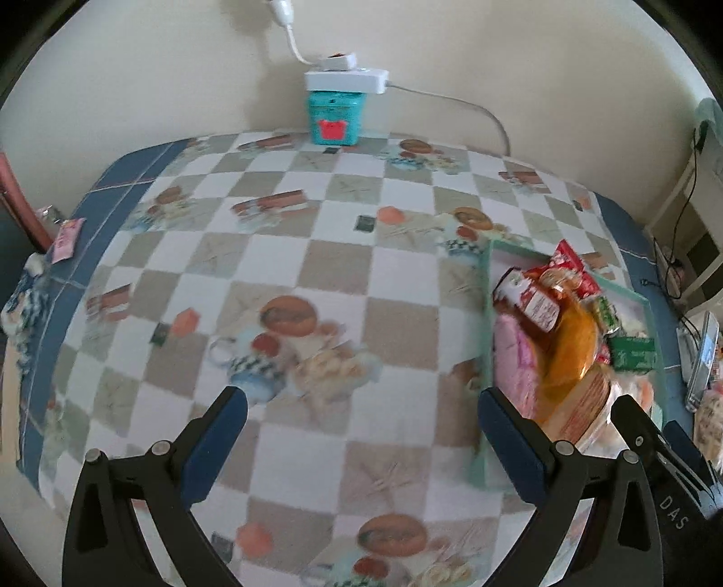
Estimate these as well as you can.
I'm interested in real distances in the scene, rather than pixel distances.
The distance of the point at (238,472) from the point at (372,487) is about 10.2 centimetres.
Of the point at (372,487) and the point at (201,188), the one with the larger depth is the point at (201,188).
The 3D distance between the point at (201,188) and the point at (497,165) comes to 46.1 centimetres.
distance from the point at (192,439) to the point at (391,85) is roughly 44.1 centimetres
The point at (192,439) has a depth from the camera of 6.8 centimetres.
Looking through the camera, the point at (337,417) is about 19.8 centimetres away.
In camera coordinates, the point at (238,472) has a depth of 17.1 centimetres.
